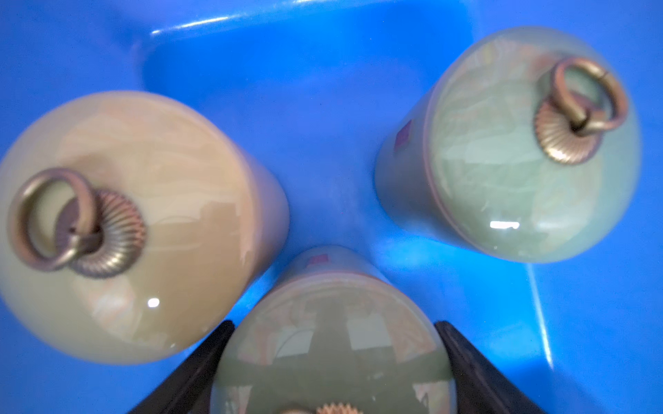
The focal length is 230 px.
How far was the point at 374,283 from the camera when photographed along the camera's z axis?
73 millimetres

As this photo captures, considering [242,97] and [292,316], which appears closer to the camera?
[292,316]

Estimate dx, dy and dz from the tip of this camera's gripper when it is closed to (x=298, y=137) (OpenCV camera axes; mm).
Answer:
(-24, -94, 66)

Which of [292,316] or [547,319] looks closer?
[292,316]

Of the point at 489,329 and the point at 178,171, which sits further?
the point at 489,329

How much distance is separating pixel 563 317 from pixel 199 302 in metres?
0.21

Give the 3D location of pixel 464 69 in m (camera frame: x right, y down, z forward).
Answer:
(0.047, -0.045, 0.082)

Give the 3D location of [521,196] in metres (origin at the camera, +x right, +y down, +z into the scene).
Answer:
(0.062, -0.002, 0.075)

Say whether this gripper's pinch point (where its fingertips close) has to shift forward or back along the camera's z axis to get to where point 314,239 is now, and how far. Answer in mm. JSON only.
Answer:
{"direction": "forward", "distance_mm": 65}

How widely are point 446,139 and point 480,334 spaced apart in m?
0.16

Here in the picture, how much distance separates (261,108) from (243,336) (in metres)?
0.14

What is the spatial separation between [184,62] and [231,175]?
0.451ft

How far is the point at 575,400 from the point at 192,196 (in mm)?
248

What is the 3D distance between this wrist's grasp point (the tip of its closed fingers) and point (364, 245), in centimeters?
7.5

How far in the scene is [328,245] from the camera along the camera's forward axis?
0.16 meters

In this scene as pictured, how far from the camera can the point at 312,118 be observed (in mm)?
162

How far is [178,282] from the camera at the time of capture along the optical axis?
0.07 meters

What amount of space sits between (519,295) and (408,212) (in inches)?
4.84

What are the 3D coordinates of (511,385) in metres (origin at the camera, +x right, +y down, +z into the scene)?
(0.047, 0.045, 0.060)

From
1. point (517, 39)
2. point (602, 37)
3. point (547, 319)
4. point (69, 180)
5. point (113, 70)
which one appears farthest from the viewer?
point (547, 319)

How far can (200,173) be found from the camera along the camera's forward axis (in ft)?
0.23

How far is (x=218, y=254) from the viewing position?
2.74 inches

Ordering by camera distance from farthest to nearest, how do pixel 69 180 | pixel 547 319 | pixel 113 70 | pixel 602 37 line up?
pixel 547 319, pixel 113 70, pixel 602 37, pixel 69 180

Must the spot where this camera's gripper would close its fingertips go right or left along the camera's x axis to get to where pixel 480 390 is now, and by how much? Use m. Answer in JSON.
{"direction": "right", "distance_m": 0.038}

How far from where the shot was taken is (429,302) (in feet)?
0.54

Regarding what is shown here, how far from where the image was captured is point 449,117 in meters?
0.08

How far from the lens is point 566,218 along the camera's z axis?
0.254 feet
